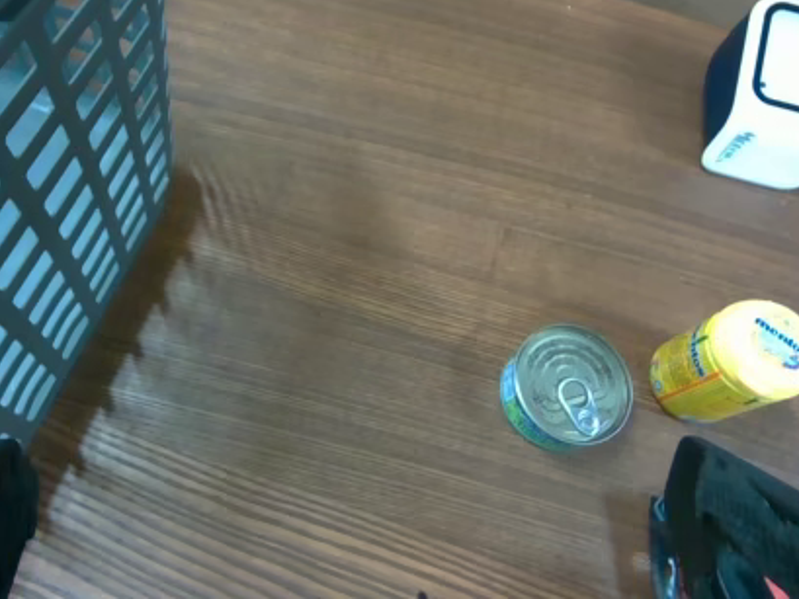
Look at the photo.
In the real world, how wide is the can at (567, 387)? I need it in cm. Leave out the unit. 7.4
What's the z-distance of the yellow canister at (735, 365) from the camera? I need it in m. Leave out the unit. 0.347
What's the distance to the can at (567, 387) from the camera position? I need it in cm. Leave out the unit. 38.9
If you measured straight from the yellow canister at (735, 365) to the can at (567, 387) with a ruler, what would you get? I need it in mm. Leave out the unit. 92
